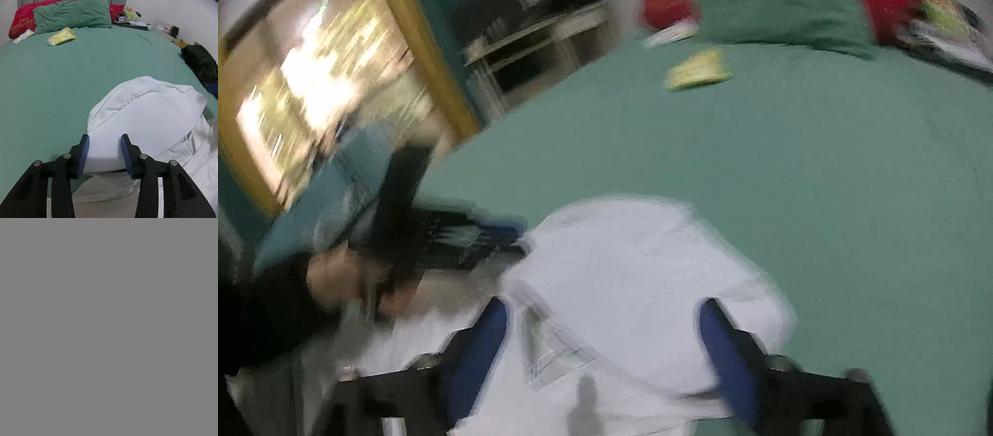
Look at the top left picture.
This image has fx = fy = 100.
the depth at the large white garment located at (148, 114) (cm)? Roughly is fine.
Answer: 15 centimeters.
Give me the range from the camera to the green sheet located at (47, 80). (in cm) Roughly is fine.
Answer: 18 centimeters.
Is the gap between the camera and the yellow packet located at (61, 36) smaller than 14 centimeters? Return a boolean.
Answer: False
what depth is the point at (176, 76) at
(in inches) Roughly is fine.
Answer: 10 inches.
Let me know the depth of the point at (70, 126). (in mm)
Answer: 137 millimeters.
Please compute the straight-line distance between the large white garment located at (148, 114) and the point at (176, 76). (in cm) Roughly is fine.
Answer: 22 centimeters.
